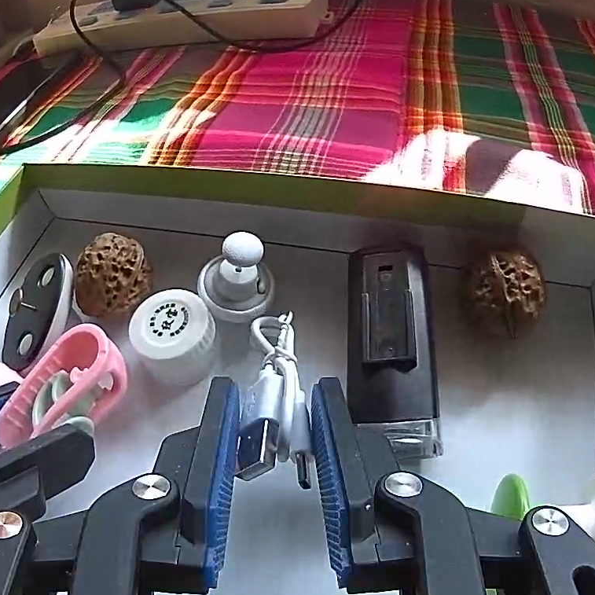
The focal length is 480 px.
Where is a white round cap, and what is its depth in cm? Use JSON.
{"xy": [170, 328], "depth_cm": 14.6}
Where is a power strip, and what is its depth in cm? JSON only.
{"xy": [279, 9], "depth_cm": 29.9}
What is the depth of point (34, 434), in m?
0.125
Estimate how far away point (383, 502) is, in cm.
7.5
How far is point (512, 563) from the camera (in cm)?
6.1
